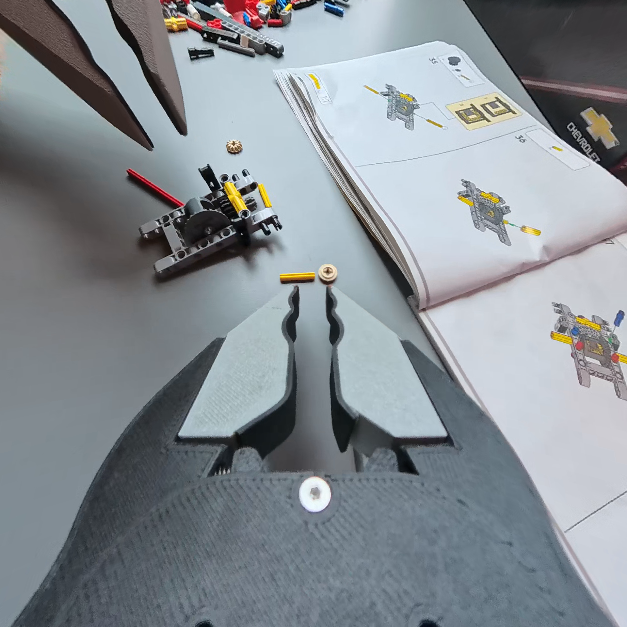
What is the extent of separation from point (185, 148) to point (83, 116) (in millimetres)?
96

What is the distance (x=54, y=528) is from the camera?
12.4 cm

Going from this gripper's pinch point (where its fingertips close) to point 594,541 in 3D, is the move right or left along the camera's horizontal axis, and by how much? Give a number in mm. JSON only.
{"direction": "right", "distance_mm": 138}

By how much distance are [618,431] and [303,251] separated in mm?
213

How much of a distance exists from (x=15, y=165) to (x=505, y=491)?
340 mm

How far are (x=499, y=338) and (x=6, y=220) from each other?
34.1 cm

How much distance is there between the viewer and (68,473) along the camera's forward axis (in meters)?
0.133

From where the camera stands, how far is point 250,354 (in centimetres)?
8.8

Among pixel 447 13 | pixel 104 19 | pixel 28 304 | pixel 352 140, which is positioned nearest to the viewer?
pixel 28 304

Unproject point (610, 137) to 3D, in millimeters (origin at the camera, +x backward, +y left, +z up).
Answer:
(-206, -233, 138)

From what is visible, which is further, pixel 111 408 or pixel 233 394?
pixel 111 408

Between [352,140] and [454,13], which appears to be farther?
[454,13]

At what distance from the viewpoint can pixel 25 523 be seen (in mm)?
125

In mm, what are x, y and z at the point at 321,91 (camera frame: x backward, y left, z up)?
(-237, -8, 200)

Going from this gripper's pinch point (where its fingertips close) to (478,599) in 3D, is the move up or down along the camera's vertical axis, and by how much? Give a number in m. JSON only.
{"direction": "down", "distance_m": 0.056}

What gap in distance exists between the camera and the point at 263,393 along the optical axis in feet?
0.244

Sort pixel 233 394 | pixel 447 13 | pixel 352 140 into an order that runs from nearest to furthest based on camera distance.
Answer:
1. pixel 233 394
2. pixel 352 140
3. pixel 447 13

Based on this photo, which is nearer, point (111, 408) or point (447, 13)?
point (111, 408)

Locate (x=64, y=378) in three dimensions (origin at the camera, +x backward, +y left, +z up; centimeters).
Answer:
(-14.9, 14.1, -3.7)

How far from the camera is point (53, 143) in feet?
0.692

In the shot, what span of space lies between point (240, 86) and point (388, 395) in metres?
0.306

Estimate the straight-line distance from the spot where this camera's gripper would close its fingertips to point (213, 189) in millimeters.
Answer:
104

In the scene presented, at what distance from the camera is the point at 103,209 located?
191 millimetres

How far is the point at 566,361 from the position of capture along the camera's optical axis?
0.161m

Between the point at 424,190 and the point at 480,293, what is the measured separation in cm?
8.7

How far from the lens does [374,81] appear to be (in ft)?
0.834

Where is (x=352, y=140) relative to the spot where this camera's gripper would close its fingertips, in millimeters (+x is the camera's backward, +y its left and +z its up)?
(-64, -32, 129)
